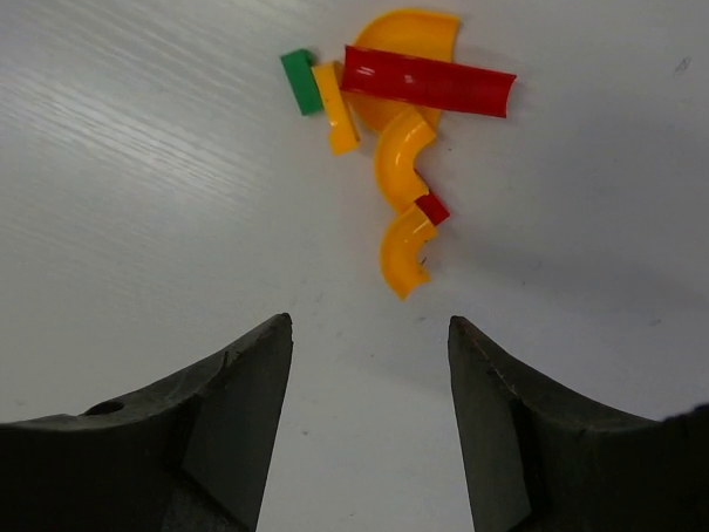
In this wrist-cam shot, is the green brick on the left or the right side of the fingers? Answer in a sentence.
That's left.

In which direction and by how much should the end effector translate sideways to align with the orange curved lego seen at (x=413, y=229) in inches? Tell me briefly.
Should be 0.7 inches to the right.

Please report the distance between the lens and the green brick. Answer in inches. Tell me briefly.
7.0 inches.

Ignoring left-right and up-down, how far ahead of the fingers along the tool axis is the orange curved lego seen at (x=413, y=229) in inches? Tell me briefly.
Approximately 2.1 inches.

